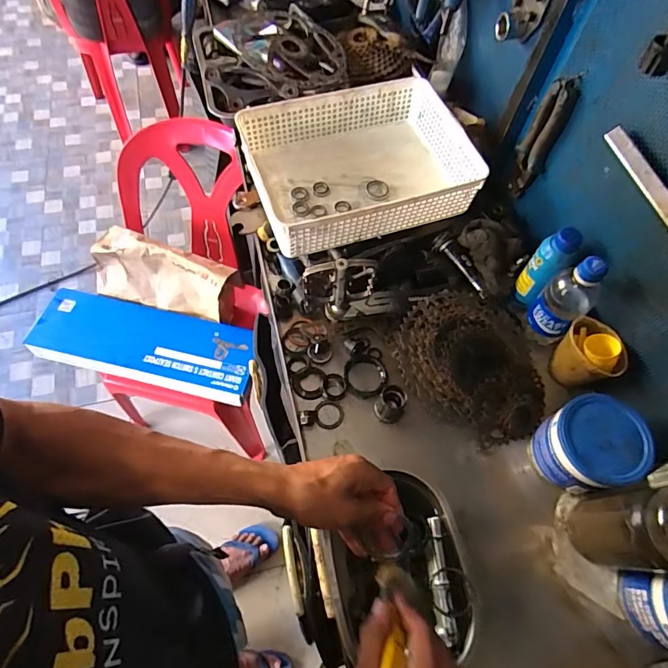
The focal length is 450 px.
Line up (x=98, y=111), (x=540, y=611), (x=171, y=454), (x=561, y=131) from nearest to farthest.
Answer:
1. (x=171, y=454)
2. (x=540, y=611)
3. (x=561, y=131)
4. (x=98, y=111)

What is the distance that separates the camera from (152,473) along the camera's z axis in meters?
0.403

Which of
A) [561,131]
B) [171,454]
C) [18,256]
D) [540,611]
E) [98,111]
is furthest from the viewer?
[98,111]

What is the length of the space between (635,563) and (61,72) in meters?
2.801

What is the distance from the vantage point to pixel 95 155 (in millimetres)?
1935

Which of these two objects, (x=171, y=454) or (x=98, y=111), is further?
(x=98, y=111)

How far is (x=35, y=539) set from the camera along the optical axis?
24.7cm

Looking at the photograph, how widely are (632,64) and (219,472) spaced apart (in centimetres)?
61.1

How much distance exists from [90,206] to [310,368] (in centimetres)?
164.5

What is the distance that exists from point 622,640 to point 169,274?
1.002 m

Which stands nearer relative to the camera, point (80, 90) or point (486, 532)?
point (486, 532)

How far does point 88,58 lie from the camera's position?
175.8cm

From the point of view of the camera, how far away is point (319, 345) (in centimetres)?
64.9

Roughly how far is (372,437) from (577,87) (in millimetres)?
517

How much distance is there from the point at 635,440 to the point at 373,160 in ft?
1.855

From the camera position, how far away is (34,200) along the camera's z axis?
1850 mm

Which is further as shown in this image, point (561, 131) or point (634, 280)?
point (561, 131)

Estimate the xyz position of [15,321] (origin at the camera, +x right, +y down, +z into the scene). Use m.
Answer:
(-1.092, -0.043, 1.549)

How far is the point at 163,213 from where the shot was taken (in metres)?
1.735

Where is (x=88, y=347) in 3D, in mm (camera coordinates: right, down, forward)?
(-555, 31, 1021)

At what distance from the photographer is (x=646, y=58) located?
441mm

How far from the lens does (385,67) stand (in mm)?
825

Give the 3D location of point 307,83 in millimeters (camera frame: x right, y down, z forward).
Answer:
(-44, -414, 747)
